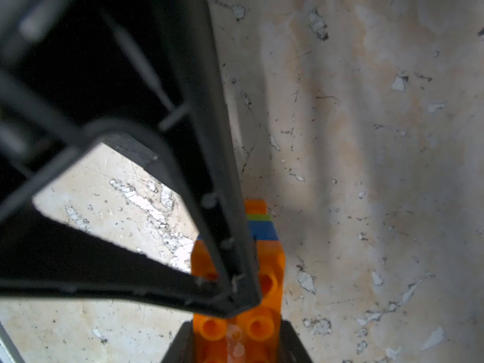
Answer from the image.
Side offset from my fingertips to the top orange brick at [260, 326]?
11 mm to the right.

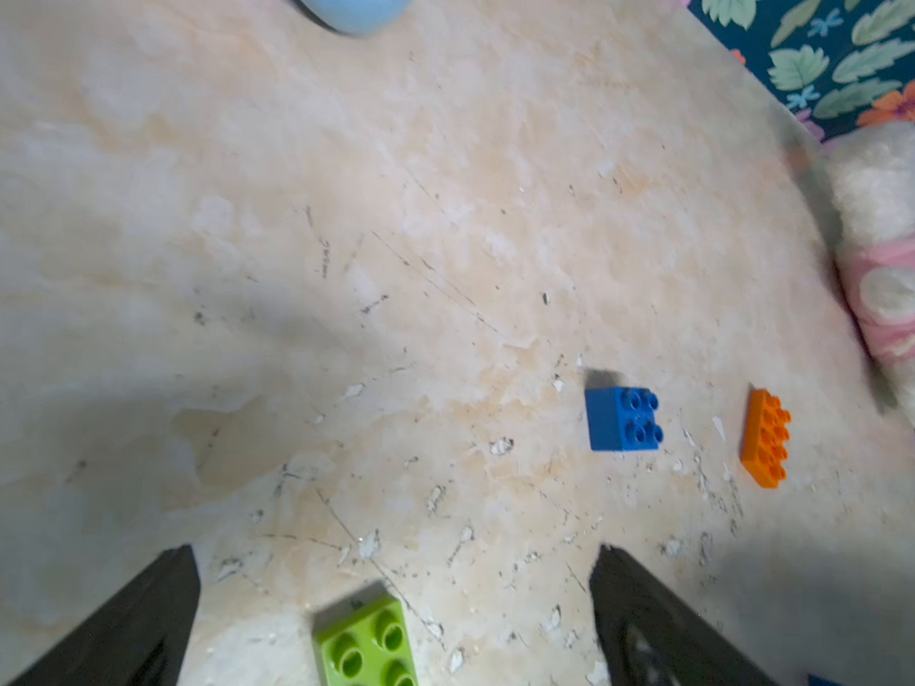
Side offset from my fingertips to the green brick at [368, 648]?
11 mm to the left.

